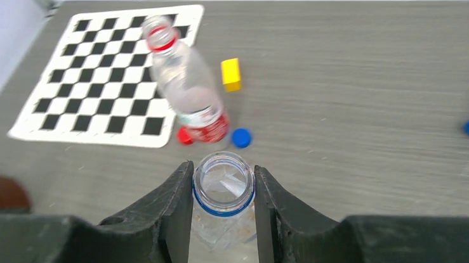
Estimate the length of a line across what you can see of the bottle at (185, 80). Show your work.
True size ≈ 5.9 cm
Edge pixels: (159, 92), (209, 70)
Apparent size = √((209 − 159)² + (92 − 70)²) = 55 px
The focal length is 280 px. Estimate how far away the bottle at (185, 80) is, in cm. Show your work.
Distance from the camera = focal length × true size ÷ apparent size = 280 × 5.9 ÷ 55 = 30.0 cm
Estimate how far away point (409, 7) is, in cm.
48.3
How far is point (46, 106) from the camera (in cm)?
54.7
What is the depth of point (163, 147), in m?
0.455
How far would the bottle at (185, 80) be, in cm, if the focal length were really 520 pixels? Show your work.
Distance from the camera = focal length × true size ÷ apparent size = 520 × 5.9 ÷ 55 = 55.8 cm
